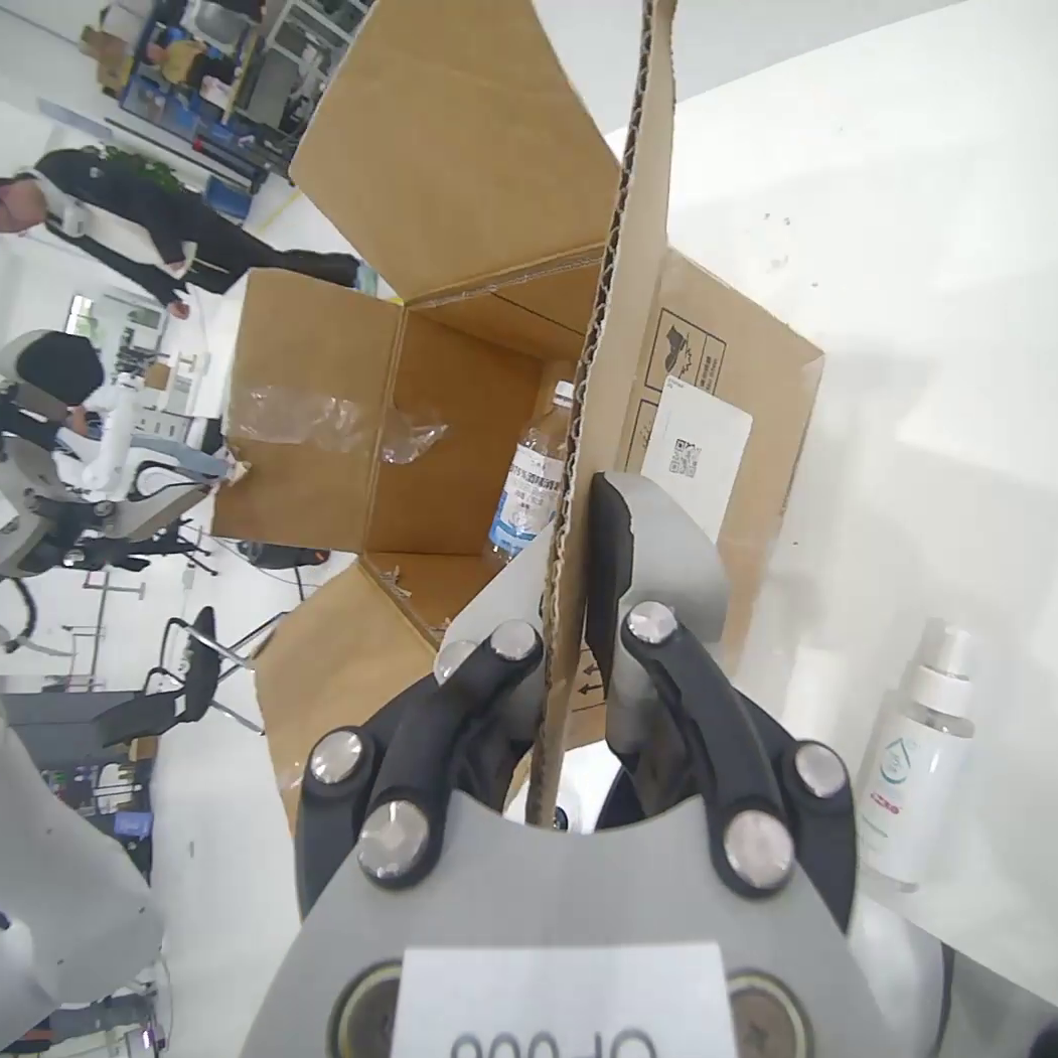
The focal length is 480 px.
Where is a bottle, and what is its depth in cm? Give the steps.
Location: (920, 747)
Edge pixels: (877, 871), (961, 629)
Span in pixels = sqrt((961 - 877)^2 + (871 - 629)^2) = 256 px
Real span: about 13.4 cm
Distance from the camera = focal length * real span / span in pixels = 480 * 13.4 / 256 = 25.1 cm
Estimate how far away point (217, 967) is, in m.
2.507
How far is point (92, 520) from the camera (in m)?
0.254
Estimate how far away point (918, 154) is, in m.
0.299
